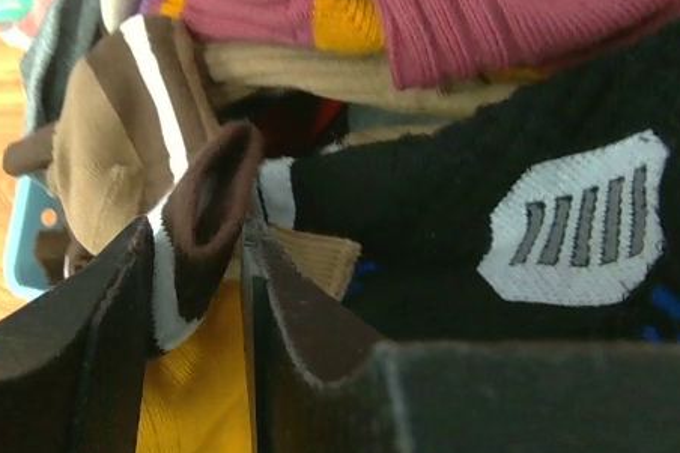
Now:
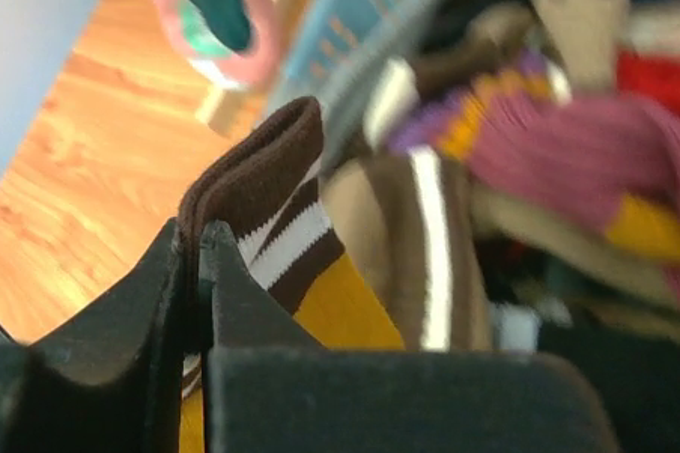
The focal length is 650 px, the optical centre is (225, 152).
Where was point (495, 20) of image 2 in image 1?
out of view
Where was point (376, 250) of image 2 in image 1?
[117, 143]
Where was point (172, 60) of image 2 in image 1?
out of view
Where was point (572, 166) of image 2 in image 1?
out of view
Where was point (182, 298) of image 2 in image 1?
on the gripper
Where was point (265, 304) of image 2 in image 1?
on the gripper
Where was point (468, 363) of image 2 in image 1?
on the gripper
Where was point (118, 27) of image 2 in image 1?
out of view
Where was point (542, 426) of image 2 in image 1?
on the gripper
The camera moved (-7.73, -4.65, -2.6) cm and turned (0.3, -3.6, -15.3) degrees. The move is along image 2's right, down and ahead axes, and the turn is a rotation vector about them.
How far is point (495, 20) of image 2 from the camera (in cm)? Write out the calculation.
Match in image 1: out of view, so can't triangulate
Estimated depth ≈ 25.8 cm
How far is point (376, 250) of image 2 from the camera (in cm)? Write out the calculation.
Match in image 1: (117, 143)
Lens distortion: small
With the camera's turn undone = (117, 143) rotated by (-0.3, 3.6, 15.3) degrees = (164, 124)
Disparity in x = 164 - 376 = -212 px
Pixels from centre = 164 - 225 = -61 px
Depth = (focal length * move right - pixels from centre * move ahead) / disparity = (650 * (-7.73) - (-61) * (-2.6)) / (-212) = (-5024.5 - 158.6) / (-212) = -5183.1 / (-212) = 24.4 cm
